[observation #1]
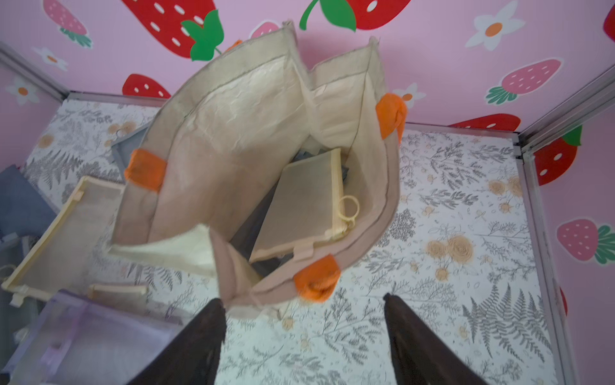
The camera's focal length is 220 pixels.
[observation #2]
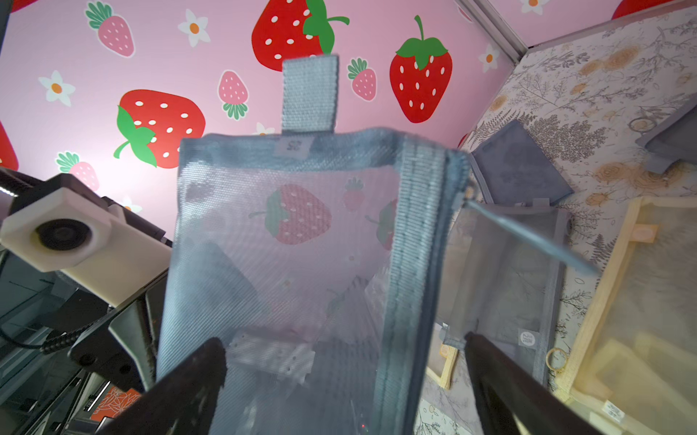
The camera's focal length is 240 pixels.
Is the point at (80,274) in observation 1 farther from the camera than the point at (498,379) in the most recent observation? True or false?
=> True.
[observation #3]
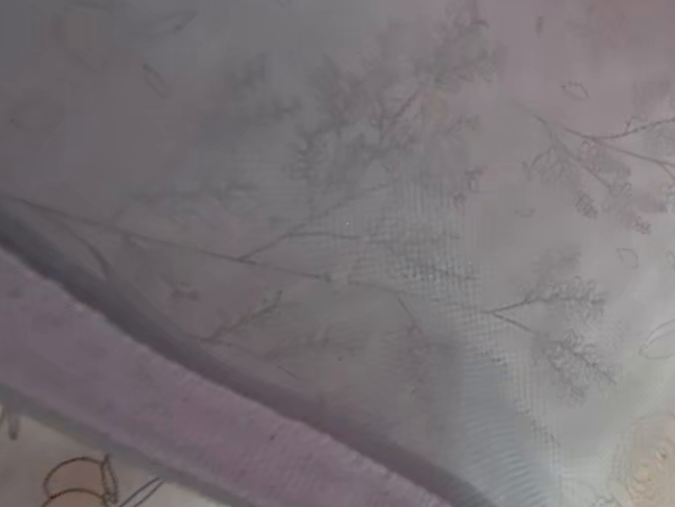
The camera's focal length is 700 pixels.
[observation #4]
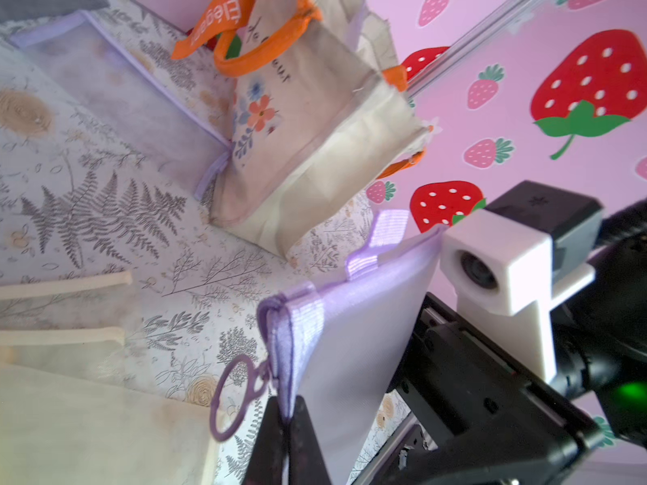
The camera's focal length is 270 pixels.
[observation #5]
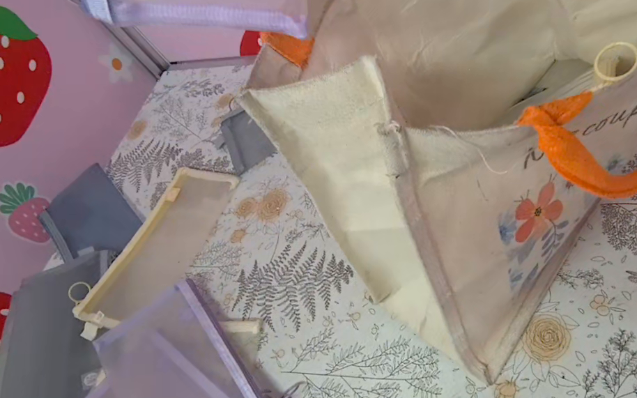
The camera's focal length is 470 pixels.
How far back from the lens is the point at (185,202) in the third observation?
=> Approx. 12.7 centimetres.
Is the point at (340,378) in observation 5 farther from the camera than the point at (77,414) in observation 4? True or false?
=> True.
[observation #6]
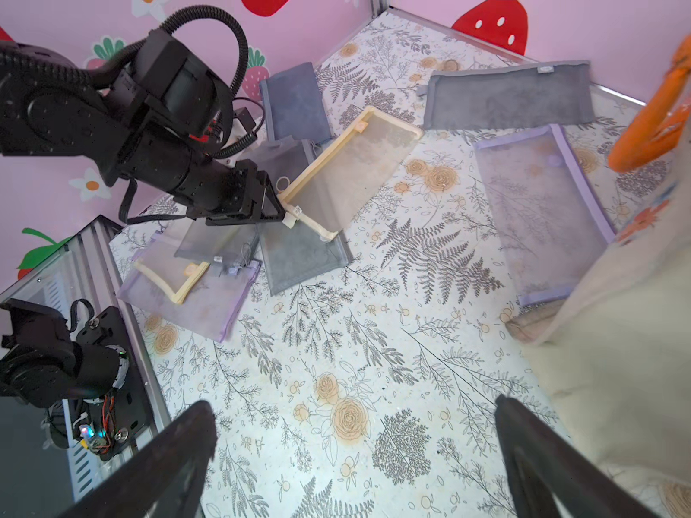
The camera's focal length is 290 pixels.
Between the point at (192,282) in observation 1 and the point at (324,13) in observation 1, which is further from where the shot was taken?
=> The point at (192,282) in observation 1.
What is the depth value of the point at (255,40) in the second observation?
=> Approx. 54.8 centimetres.
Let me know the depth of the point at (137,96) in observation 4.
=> Approx. 33.0 centimetres.
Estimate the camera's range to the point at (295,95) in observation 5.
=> Approx. 26.9 centimetres.
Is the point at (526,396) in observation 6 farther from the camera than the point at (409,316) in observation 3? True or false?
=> True.
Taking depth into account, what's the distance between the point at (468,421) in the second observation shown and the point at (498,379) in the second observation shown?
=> Approx. 35.9 centimetres.
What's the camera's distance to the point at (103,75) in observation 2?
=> Approx. 52.5 centimetres.
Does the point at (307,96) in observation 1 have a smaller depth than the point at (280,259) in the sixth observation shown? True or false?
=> True.
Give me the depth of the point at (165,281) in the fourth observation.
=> Approx. 27.6 centimetres.
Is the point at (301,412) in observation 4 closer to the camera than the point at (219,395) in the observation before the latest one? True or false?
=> True.
